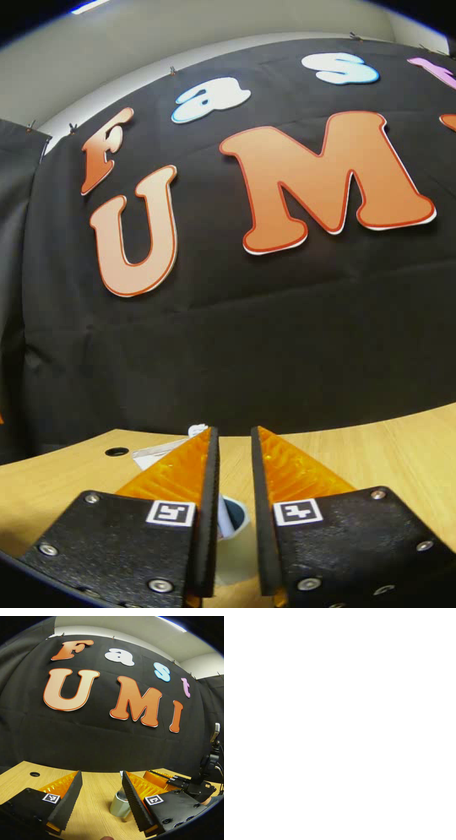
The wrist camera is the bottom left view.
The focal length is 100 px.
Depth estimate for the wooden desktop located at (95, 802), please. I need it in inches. 10.1 in, roughly.
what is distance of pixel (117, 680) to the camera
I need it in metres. Looks like 0.548 m.
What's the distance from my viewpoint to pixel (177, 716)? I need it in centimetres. It's about 75.6 cm away.
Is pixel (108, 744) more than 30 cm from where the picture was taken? yes
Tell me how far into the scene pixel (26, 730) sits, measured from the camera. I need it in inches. About 15.7 in from the camera.
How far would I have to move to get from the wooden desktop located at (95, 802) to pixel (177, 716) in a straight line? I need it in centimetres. Straight line: 92.6 cm.
